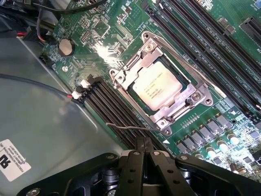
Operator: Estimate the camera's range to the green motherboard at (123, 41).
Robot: 7.1in
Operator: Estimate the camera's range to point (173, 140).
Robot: 7.3in
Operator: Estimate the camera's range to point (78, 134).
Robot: 7.2in
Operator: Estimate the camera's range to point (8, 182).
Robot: 4.3in
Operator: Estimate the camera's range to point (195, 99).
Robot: 6.4in
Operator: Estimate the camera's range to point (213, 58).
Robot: 5.9in
